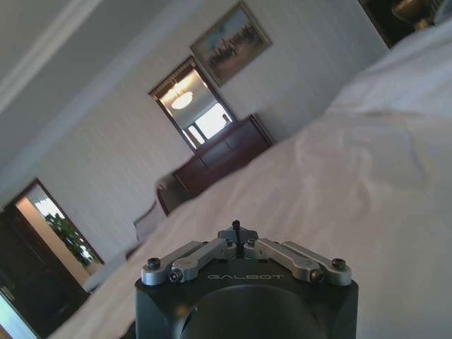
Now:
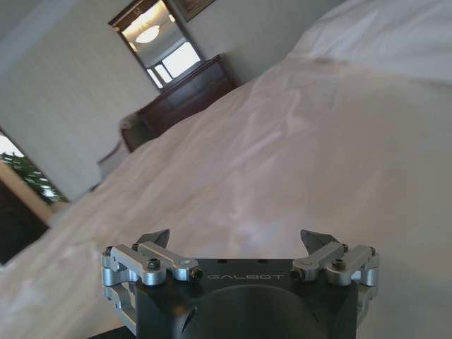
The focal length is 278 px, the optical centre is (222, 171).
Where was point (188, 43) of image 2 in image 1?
[219, 104]
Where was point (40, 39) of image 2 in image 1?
[88, 111]
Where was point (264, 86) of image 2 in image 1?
[314, 144]
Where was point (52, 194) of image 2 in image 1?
[88, 255]
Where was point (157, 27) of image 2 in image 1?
[190, 93]
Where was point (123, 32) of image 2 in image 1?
[160, 100]
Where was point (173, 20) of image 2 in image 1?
[205, 86]
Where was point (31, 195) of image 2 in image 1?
[70, 256]
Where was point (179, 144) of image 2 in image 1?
[221, 209]
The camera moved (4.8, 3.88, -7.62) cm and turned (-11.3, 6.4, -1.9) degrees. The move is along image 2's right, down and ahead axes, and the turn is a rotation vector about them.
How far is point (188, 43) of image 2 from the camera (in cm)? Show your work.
In image 1: (219, 104)
Lens distortion: small
Without the rotation = (219, 104) rotated by (11.3, -6.4, 1.9) degrees = (190, 41)
Disparity in x = 190 - 188 = 2 px, too small to triangulate
Depth by eye ≈ 321.9 cm
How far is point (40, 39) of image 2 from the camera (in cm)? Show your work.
In image 1: (88, 111)
Lens distortion: small
Without the rotation = (88, 111) rotated by (11.3, -6.4, 1.9) degrees = (39, 38)
Disparity in x = 39 - 40 = -1 px, too small to triangulate
Depth by eye ≈ 335.6 cm
